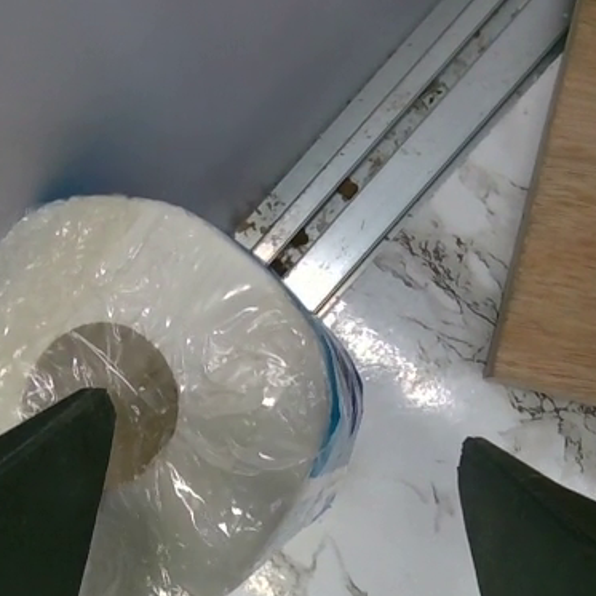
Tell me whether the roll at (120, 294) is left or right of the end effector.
Left.
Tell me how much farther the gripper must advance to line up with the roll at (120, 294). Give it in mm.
29 mm.
